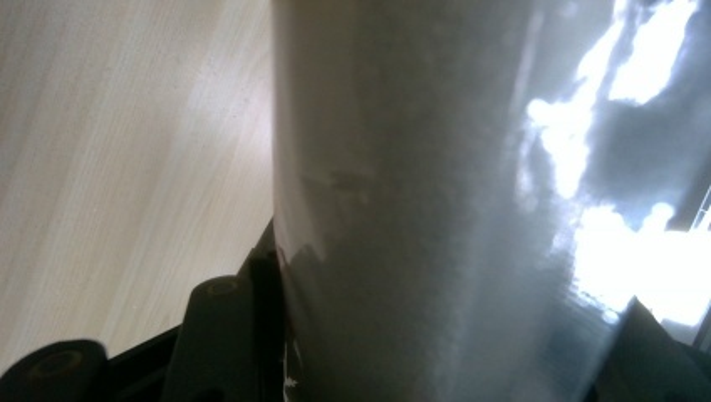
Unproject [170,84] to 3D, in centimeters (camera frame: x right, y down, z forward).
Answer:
(-9.6, -6.1, 18.9)

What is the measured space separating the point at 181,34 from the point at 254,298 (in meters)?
0.168

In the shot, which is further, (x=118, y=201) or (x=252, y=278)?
(x=118, y=201)

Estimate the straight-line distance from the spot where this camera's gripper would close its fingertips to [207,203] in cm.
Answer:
19.5

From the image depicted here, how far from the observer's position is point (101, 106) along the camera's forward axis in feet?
0.514

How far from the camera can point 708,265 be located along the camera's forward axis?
142.6 cm

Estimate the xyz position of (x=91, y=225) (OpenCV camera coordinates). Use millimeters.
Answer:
(-128, 12, 175)

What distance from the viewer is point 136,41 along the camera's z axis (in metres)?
0.161

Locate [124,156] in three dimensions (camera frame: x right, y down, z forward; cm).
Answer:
(-11.4, -2.2, 17.9)

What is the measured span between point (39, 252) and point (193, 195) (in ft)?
0.323

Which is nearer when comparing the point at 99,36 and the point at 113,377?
the point at 113,377

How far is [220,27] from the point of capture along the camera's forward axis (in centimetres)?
20.9

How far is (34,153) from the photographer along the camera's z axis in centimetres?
13.8

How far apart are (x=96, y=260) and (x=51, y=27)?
0.113 meters

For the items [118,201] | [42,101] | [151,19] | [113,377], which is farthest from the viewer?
[118,201]

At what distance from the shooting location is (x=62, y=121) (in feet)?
0.471

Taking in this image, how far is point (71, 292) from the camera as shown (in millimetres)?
179

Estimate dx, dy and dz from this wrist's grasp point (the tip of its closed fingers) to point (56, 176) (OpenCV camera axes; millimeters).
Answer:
(-132, -17, 37)

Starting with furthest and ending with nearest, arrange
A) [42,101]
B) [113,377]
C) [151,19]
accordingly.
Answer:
1. [151,19]
2. [42,101]
3. [113,377]

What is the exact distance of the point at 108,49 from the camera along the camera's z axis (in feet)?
0.493

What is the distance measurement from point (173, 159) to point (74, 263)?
0.239ft

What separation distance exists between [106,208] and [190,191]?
0.063m

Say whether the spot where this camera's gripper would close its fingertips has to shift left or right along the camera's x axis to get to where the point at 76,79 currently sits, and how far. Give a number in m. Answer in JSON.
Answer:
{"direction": "left", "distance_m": 0.118}

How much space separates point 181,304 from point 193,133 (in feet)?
0.480

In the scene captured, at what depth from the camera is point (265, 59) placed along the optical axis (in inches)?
10.54

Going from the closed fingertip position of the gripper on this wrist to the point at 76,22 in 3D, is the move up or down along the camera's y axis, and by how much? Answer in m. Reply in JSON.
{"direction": "up", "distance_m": 0.073}

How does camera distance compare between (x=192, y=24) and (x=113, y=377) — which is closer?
(x=113, y=377)
